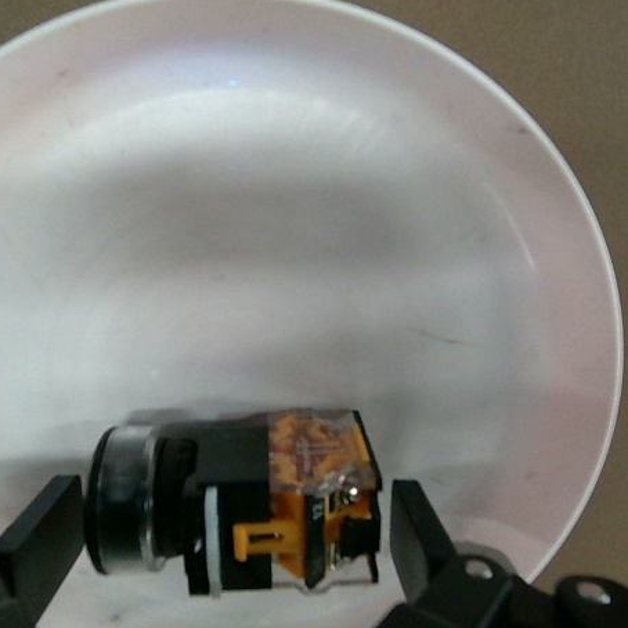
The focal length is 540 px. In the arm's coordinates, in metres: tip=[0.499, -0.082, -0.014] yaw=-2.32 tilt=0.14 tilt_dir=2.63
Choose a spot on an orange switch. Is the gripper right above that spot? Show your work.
Orange switch: at (248, 504)
Spot straight below the gripper: (242, 493)
Error right in the picture ≈ 0.002 m
Error up in the picture ≈ 0.027 m, ignoring height (the point only appears below the landing spot because of the viewpoint)
Picture right, in the arm's axes = (cos(yaw), sin(yaw)) = (cos(-2.32), sin(-2.32)) = (-0.681, -0.732)
Picture up, in the arm's axes = (-sin(yaw), cos(yaw)) = (0.732, -0.681)
Move = error right · picture right + error up · picture up = 0.002 · (-0.681, -0.732) + 0.027 · (0.732, -0.681) = (0.018, -0.020) m
New position = tip + move = (0.499, -0.082) + (0.018, -0.020) = (0.517, -0.102) m
Length of the move = √(0.018² + (-0.020)²) = 0.027 m
Lined up (within 0.02 m)? 0.027 ≥ 0.02, so no
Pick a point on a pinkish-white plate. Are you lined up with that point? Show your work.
Pinkish-white plate: at (234, 170)
Spot straight below the gripper: (242, 493)
Error right in the picture ≈ 0.002 m
Error up in the picture ≈ 0.096 m
Picture right, in the arm's axes = (cos(yaw), sin(yaw)) = (cos(-2.32), sin(-2.32)) = (-0.681, -0.732)
Picture up, in the arm's axes = (-sin(yaw), cos(yaw)) = (0.732, -0.681)
Move = error right · picture right + error up · picture up = 0.002 · (-0.681, -0.732) + 0.096 · (0.732, -0.681) = (0.069, -0.067) m
New position = tip + move = (0.499, -0.082) + (0.069, -0.067) = (0.568, -0.149) m
Length of the move = √(0.069² + (-0.067)²) = 0.096 m
Lined up (within 0.02 m)? 0.096 ≥ 0.02, so no
